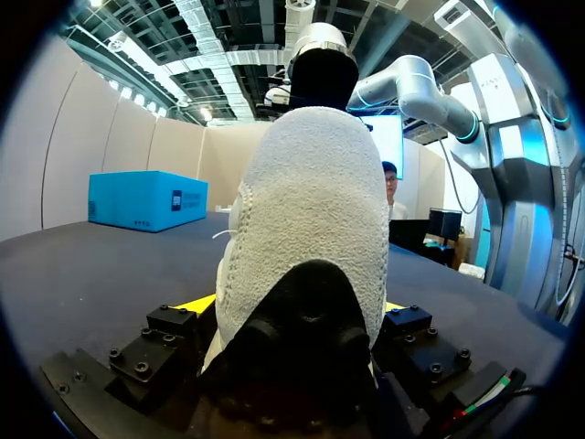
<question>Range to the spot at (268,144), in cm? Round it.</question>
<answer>~8 cm</answer>
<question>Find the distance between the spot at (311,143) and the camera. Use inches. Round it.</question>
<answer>~3 in</answer>
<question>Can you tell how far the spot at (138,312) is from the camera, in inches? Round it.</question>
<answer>~4 in</answer>
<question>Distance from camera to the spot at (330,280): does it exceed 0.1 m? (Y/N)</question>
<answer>N</answer>
